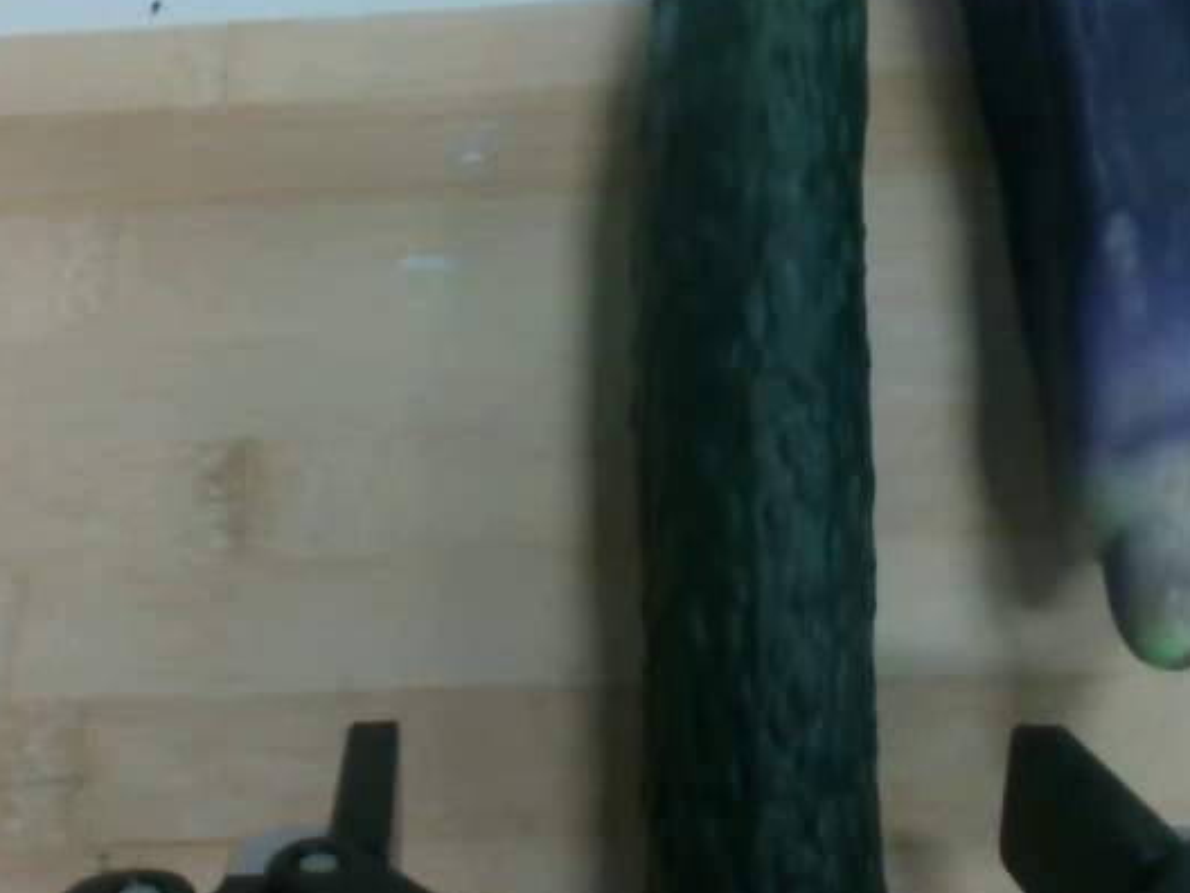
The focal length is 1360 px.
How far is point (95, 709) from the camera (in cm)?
22.3
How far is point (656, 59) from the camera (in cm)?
22.0
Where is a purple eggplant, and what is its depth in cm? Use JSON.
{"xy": [1082, 55], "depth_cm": 21.4}
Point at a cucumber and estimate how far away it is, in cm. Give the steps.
Position in the image: (753, 355)
Endpoints: (639, 475), (874, 470)
Apparent span = sqrt((874 - 639)**2 + (475 - 470)**2) = 235 px
Actual span ~ 3.3 cm
Distance = focal length * actual span / apparent span = 1360 * 3.3 / 235 = 19.1 cm
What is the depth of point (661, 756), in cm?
19.0
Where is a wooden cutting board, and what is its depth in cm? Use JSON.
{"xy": [192, 355], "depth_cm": 24.1}
